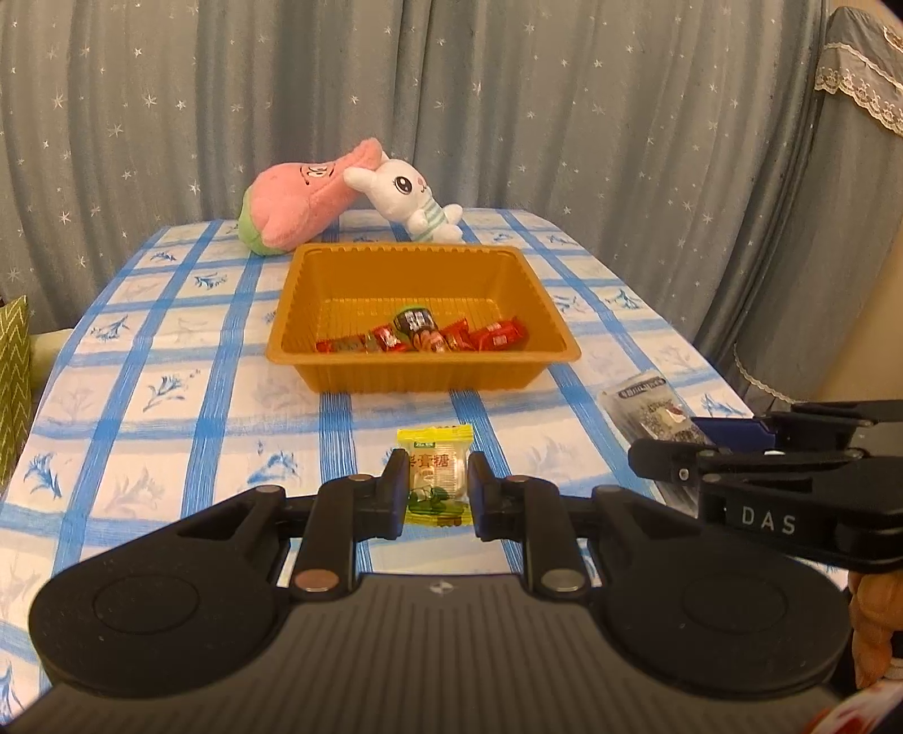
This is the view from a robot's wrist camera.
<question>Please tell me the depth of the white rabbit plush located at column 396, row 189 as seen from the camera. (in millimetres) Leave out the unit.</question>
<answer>545</answer>
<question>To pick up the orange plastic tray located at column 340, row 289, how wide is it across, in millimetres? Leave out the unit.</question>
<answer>269</answer>
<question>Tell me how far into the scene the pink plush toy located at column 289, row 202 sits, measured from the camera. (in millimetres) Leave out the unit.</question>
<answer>524</answer>
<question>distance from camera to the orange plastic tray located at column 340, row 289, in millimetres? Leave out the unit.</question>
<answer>489</answer>
